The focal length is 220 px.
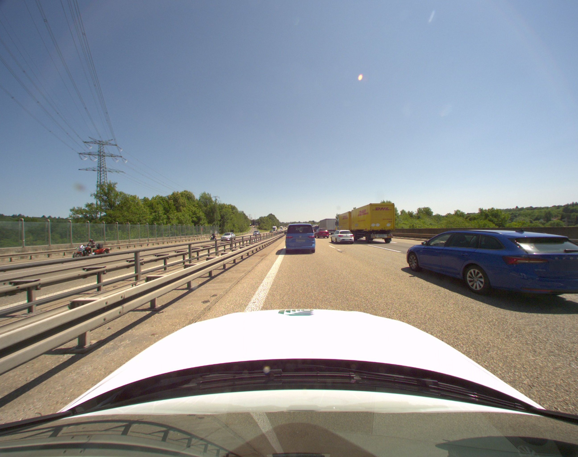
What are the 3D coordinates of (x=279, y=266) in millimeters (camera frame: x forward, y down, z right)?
(8858, 1567, -571)

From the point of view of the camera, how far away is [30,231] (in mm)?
19750

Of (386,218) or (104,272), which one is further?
(386,218)

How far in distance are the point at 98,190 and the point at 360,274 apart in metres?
73.6

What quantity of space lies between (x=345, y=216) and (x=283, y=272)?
26884 mm

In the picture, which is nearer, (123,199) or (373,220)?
(373,220)

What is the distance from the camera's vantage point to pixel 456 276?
5615 mm

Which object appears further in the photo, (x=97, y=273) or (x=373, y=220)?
(x=373, y=220)

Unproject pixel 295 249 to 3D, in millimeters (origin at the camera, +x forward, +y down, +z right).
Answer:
(12862, 1290, 149)

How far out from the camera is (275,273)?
7.54m

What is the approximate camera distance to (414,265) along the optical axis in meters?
7.61

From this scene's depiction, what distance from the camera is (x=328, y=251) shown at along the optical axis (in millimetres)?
14065

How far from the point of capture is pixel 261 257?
11.0 m

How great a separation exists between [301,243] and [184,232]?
42.0 metres

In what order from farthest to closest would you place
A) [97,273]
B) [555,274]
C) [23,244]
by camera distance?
1. [23,244]
2. [97,273]
3. [555,274]

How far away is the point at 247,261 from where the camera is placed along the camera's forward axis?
9.77 meters

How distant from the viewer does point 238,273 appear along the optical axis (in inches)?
278

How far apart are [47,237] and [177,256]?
22.2 metres

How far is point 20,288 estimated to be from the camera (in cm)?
372

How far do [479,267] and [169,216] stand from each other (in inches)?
2427

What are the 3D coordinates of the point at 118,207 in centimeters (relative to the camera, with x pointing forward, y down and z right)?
(5641, -517, -4549)

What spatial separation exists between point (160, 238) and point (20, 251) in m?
19.6

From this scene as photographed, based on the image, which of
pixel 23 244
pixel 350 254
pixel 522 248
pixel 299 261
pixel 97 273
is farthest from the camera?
pixel 23 244
